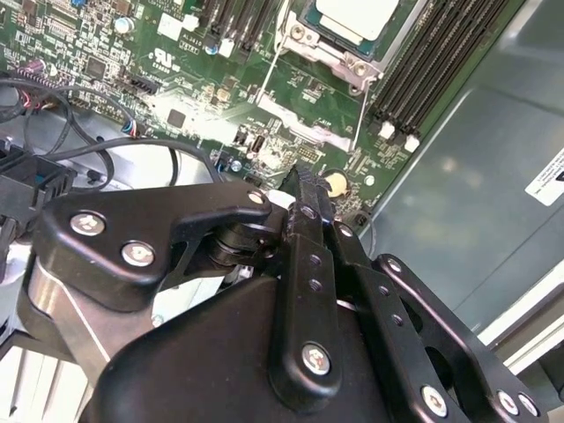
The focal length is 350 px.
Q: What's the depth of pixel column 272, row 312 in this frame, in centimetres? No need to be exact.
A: 8 centimetres
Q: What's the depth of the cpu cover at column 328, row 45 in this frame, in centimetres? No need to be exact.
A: 22 centimetres
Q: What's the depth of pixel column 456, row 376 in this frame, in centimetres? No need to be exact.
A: 9 centimetres
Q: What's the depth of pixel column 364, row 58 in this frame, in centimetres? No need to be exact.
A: 22 centimetres
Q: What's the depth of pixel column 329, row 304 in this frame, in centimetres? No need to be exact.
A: 8 centimetres
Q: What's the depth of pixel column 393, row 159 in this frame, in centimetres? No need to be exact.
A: 26 centimetres
